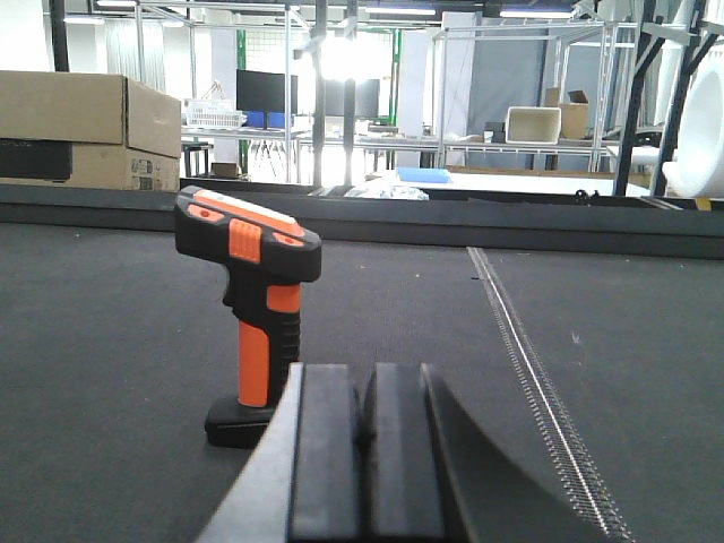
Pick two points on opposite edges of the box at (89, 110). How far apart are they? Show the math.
True size ≈ 13.0 cm
Edge pixels: (86, 142), (94, 74)
Size in pixels = √((94 - 86)² + (142 - 74)²) = 68 px
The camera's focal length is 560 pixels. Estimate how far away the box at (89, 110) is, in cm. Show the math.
Distance from the camera = focal length · true size / size in pixels = 560 · 13.0 / 68 = 107.1 cm
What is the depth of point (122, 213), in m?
1.099
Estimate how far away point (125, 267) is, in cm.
85.8
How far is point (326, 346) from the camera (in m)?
0.601
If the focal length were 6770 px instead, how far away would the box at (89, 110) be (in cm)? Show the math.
Distance from the camera = focal length · true size / size in pixels = 6770 · 13.0 / 68 = 1294.3 cm
